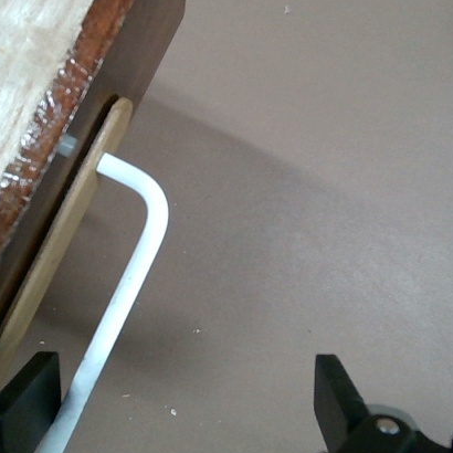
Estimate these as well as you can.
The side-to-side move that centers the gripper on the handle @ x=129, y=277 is 1.8 centimeters left.
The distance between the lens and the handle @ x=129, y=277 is 14.2 centimeters.
